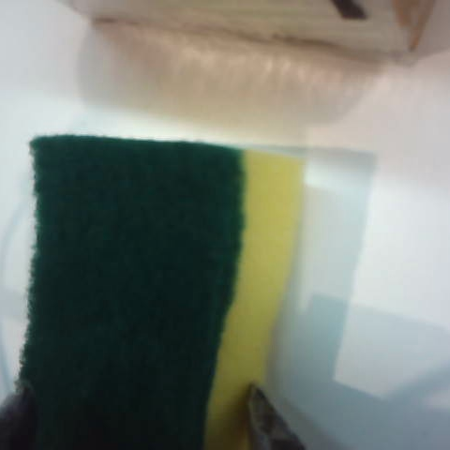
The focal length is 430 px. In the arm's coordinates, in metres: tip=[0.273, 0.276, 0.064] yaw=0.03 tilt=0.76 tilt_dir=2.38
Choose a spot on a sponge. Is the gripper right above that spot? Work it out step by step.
Sponge: at (164, 244)
Going straight down, the gripper lands at: (162, 379)
Offset right in the image ≈ 0.000 m
Offset up in the image ≈ 0.033 m
Image right, in the arm's axes = (cos(yaw), sin(yaw)) = (cos(0.03), sin(0.03)) = (1.000, 0.030)
Image up, in the arm's axes = (-sin(yaw), cos(yaw)) = (-0.030, 1.000)
Move = offset right × image right + offset up × image up = 0.000 × (1.000, 0.030) + 0.033 × (-0.030, 1.000) = (-0.001, 0.033) m
Target = tip + move = (0.273, 0.276) + (-0.001, 0.033) = (0.272, 0.309) m
Length of the move = √((-0.001)² + 0.033²) = 0.033 m
Lined up (within 0.02 m)? 0.033 ≥ 0.02, so no
